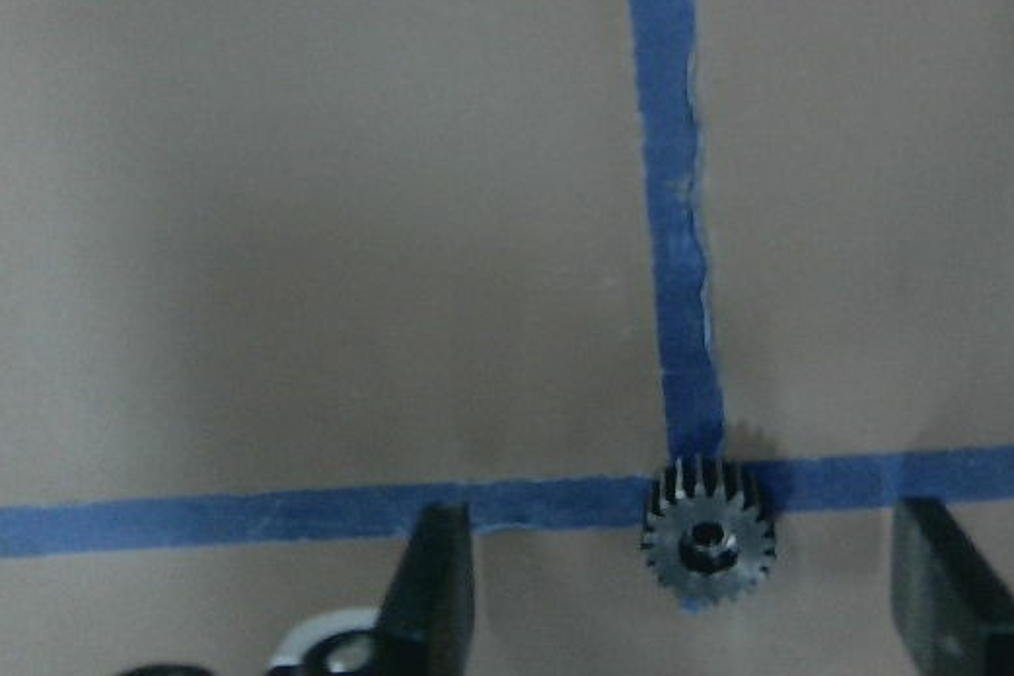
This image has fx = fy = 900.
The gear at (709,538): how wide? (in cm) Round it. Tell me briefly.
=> For the gear at (709,538), the width is 2 cm.
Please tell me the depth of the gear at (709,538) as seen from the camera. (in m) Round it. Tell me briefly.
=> Measured from the camera, the gear at (709,538) is 0.15 m away.
